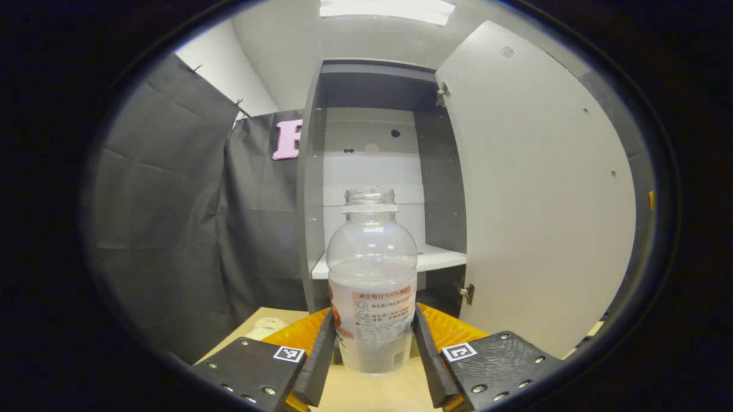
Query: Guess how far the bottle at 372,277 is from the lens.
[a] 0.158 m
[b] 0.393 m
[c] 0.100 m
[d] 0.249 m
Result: [c] 0.100 m
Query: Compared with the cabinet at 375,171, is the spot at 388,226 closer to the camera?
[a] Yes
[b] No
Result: [a] Yes
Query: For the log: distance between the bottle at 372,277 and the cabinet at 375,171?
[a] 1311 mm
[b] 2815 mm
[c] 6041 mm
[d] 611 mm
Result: [d] 611 mm
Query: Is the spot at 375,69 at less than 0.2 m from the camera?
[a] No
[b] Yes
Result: [a] No
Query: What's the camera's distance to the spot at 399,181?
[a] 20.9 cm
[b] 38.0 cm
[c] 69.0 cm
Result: [c] 69.0 cm
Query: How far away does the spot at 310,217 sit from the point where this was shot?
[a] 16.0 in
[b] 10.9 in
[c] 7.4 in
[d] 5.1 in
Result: [a] 16.0 in
